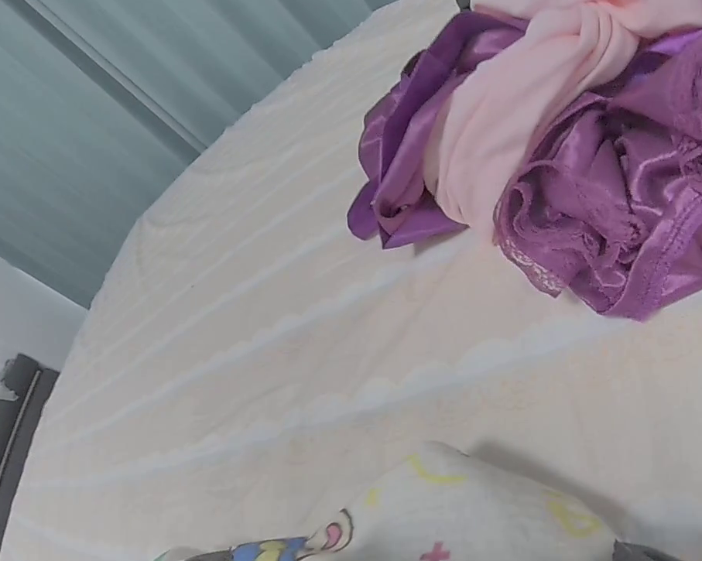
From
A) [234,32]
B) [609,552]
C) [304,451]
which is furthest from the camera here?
[234,32]

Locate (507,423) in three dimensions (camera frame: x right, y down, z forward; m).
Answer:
(0.057, 0.052, 0.133)

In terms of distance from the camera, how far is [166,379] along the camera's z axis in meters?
0.38

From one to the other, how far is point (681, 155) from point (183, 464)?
0.33 m

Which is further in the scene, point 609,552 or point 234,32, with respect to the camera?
point 234,32

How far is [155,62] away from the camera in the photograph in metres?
1.32

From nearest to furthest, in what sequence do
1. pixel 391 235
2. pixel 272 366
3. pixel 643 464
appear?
1. pixel 643 464
2. pixel 391 235
3. pixel 272 366

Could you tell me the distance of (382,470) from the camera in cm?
15.6

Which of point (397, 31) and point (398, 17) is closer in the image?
point (397, 31)

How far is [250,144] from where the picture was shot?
0.77 m

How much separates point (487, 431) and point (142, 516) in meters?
0.29

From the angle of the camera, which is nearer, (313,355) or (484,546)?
(484,546)

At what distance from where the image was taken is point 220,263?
454mm

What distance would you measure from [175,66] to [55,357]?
1858 mm

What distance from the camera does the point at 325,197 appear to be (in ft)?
1.20

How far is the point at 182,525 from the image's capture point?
0.23m

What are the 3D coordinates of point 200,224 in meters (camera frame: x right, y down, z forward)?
(-0.245, -0.095, 0.653)

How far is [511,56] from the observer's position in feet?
0.49

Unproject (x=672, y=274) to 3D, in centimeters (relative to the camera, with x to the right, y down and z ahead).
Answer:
(11.0, -0.7, 11.3)

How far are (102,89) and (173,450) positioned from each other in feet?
5.31

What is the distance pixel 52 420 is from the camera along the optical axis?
30.73 inches

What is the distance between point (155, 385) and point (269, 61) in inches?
49.27

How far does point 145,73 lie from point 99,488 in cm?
145.9
